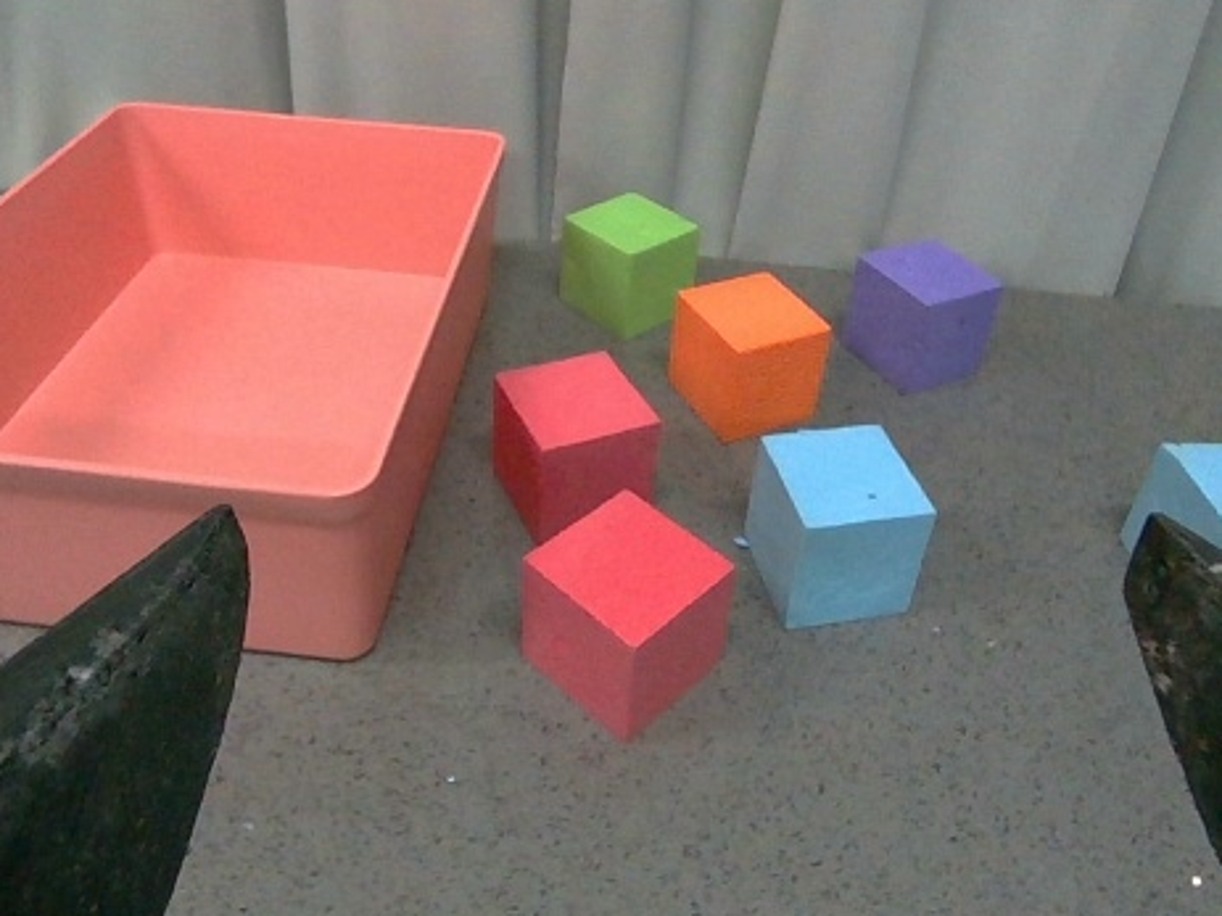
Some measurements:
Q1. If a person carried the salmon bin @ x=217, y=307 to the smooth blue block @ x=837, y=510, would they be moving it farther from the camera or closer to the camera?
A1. Closer.

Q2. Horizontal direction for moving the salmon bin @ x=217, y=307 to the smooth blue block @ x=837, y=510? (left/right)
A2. Right.

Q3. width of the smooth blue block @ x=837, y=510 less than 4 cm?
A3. Nope.

